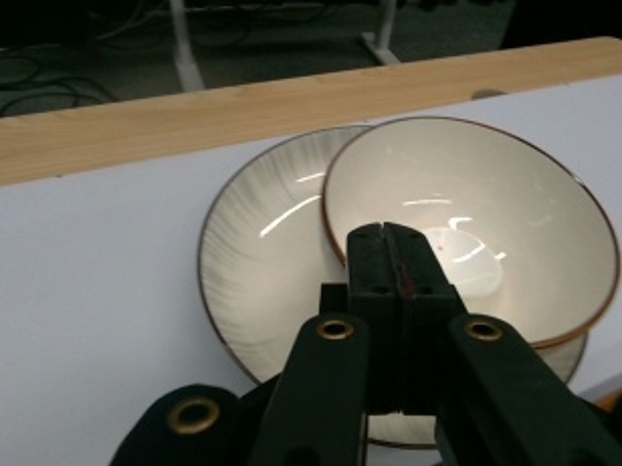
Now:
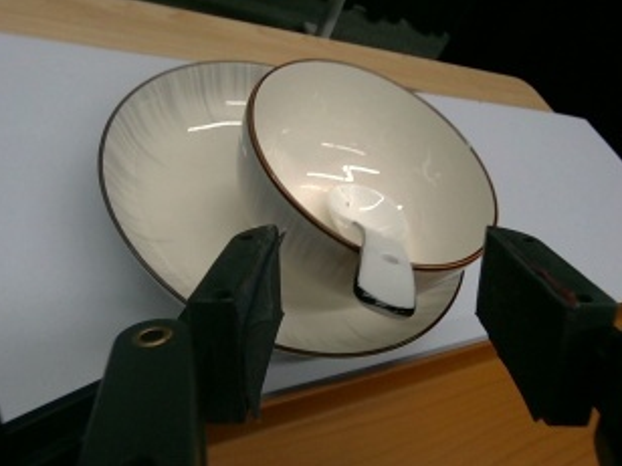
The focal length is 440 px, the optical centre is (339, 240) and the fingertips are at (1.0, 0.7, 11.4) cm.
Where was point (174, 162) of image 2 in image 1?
[265, 251]
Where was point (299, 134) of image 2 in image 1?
[380, 200]
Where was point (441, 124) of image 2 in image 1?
[538, 156]
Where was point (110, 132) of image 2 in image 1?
[203, 248]
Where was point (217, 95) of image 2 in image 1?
[292, 173]
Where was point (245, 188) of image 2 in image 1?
[331, 264]
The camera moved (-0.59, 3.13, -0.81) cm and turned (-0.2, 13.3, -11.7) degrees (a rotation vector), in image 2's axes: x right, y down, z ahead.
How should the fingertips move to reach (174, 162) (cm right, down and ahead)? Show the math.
Match in image 1: (265, 251)
Lens distortion: small
Without the rotation = (265, 251) rotated by (0.2, -13.3, 11.7) degrees = (154, 223)
Disparity in y = 223 − 162 = 61 px
Pixels from centre = 223 − 240 = -17 px
Depth = (focal length × move down − pixels from centre × move ahead) / disparity = (440 × 3.13 − (-17) × (-0.81)) / 61 = (1377.2 − 13.77) / 61 = 1363.43 / 61 = 22.4 cm
Right of the camera = (x − centre x) × depth / focal length = (174 − 339) × 22.4 / 440 = -8.4 cm
Down from the camera = (y − centre y) × depth / focal length = (162 − 240) × 22.4 / 440 = -4.0 cm
Offset = (right, down, depth) − fingertips = (-8.4, -4.0, 22.4) − (1.0, 0.7, 11.4) = (-9.4, -4.7, 11.0) cm
Between the fingers? no
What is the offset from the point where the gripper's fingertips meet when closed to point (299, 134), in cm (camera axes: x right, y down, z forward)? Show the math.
Match in image 1: (380, 200)
Lens distortion: small
Without the rotation = (380, 200) rotated by (0.2, -13.3, 11.7) degrees = (286, 197)
Disparity in y = 197 − 134 = 63 px
Pixels from centre = 197 − 240 = -43 px
Depth = (focal length × move down − pixels from centre × move ahead) / disparity = (440 × 3.13 − (-43) × (-0.81)) / 63 = (1377.2 − 34.83) / 63 = 1342.37 / 63 = 21.3 cm
Right of the camera = (x − centre x) × depth / focal length = (299 − 339) × 21.3 / 440 = -1.9 cm
Down from the camera = (y − centre y) × depth / focal length = (134 − 240) × 21.3 / 440 = -5.1 cm
Offset = (right, down, depth) − fingertips = (-1.9, -5.1, 21.3) − (1.0, 0.7, 11.4) = (-2.9, -5.8, 9.9) cm
Between the fingers? no
